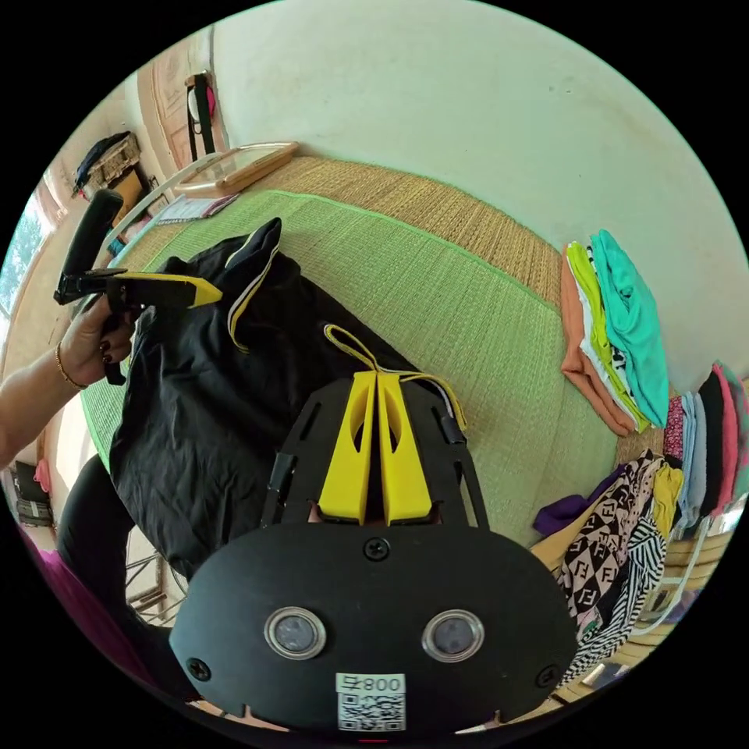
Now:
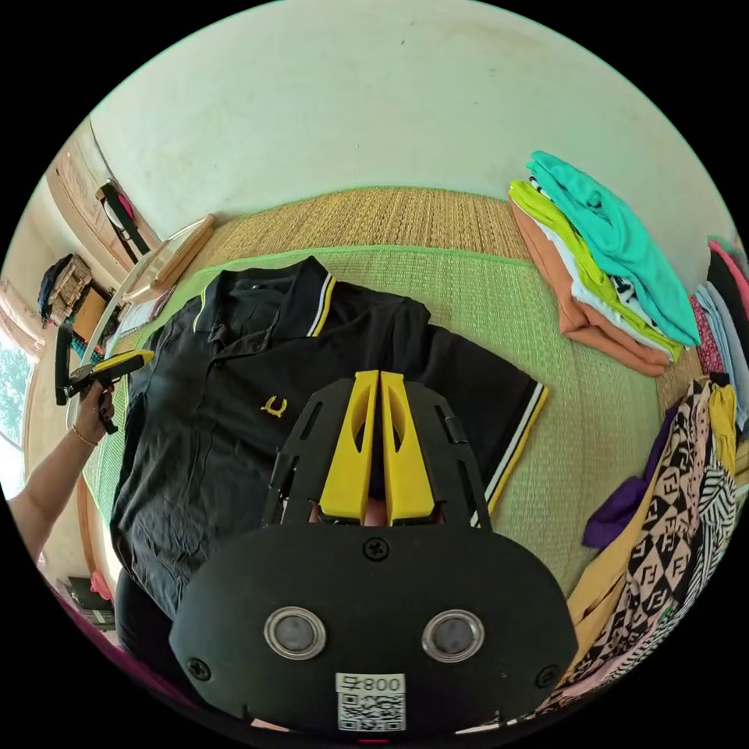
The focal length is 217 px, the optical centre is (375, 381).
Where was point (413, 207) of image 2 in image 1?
[487, 224]
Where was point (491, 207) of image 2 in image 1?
[546, 252]
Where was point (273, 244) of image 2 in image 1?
[356, 198]
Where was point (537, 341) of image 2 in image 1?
[542, 367]
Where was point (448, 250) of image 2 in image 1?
[502, 273]
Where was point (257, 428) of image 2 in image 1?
[313, 348]
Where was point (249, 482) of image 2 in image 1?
[289, 391]
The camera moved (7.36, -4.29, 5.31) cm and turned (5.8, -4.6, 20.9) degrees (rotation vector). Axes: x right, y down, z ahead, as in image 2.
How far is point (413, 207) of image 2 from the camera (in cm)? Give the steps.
In image 1: (487, 224)
Lens distortion: too large to triangulate
Depth by eye ~ 36.2 cm
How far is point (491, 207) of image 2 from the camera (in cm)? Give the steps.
In image 1: (546, 252)
Lens distortion: too large to triangulate
Depth by eye ~ 34.6 cm
